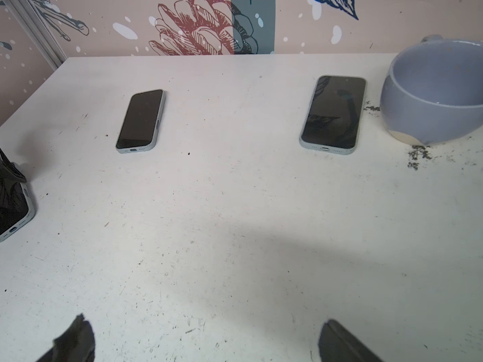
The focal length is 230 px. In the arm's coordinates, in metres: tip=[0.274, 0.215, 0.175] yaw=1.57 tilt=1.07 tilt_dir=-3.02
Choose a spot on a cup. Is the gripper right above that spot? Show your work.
Cup: pixel (453, 81)
Spot straight below the gripper: (242, 350)
Error right in the image: about 0.296 m
Error up in the image: about 0.266 m
Image right, in the arm's axes = (cos(yaw), sin(yaw)) = (cos(1.57), sin(1.57)) = (0.001, 1.000)
Image up, in the arm's axes = (-sin(yaw), cos(yaw)) = (-1.000, 0.001)
Move = error right * image right + error up * image up = 0.296 * (0.001, 1.000) + 0.266 * (-1.000, 0.001) = (-0.266, 0.296) m
New position = tip + move = (0.274, 0.215) + (-0.266, 0.296) = (0.008, 0.511) m
Length of the move = sqrt((-0.266)^2 + 0.296^2) = 0.398 m
Lined up (within 0.02 m)? 0.398 >= 0.02, so no
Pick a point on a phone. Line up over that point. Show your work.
Phone: pixel (330, 129)
Spot straight below the gripper: (242, 350)
Error right in the image: about 0.152 m
Error up in the image: about 0.252 m
Image right, in the arm's axes = (cos(yaw), sin(yaw)) = (cos(1.57), sin(1.57)) = (0.001, 1.000)
Image up, in the arm's axes = (-sin(yaw), cos(yaw)) = (-1.000, 0.001)
Move = error right * image right + error up * image up = 0.152 * (0.001, 1.000) + 0.252 * (-1.000, 0.001) = (-0.252, 0.152) m
New position = tip + move = (0.274, 0.215) + (-0.252, 0.152) = (0.022, 0.367) m
Length of the move = sqrt((-0.252)^2 + 0.152^2) = 0.294 m
Lined up before the move (within 0.02 m)? 0.294 >= 0.02, so no
